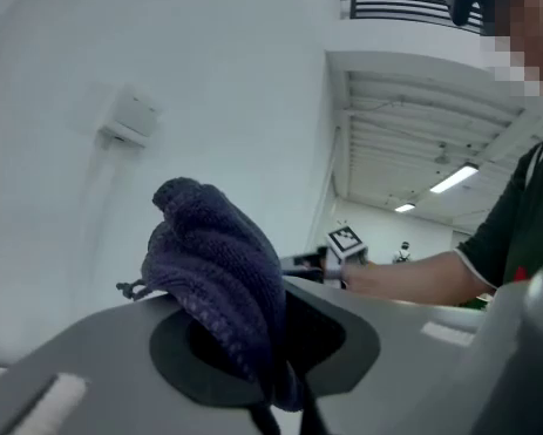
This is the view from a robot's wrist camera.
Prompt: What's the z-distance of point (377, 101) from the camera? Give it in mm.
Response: around 1487 mm

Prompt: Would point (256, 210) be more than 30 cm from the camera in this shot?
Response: yep

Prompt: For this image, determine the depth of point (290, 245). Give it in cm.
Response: around 132.0 cm

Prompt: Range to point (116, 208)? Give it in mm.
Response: around 260 mm

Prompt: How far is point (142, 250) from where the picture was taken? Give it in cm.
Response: around 33.3 cm

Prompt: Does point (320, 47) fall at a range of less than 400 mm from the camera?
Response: nope

